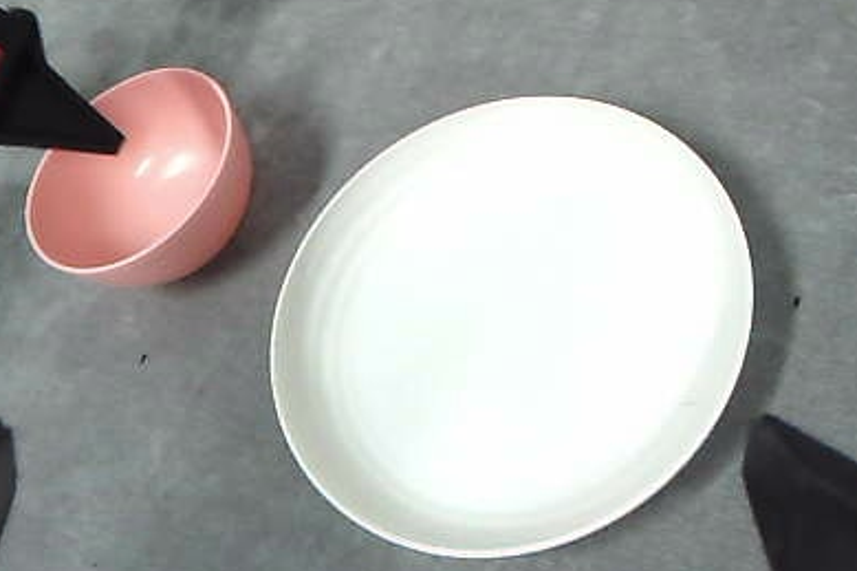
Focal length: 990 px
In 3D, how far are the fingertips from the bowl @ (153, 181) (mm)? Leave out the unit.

440

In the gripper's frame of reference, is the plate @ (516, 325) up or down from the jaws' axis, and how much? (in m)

down 0.121

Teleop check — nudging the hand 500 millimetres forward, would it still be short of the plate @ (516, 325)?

No.

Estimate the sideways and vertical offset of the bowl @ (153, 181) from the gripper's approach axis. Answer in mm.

left 124 / down 110

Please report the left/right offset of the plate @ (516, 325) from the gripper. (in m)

right 0.057

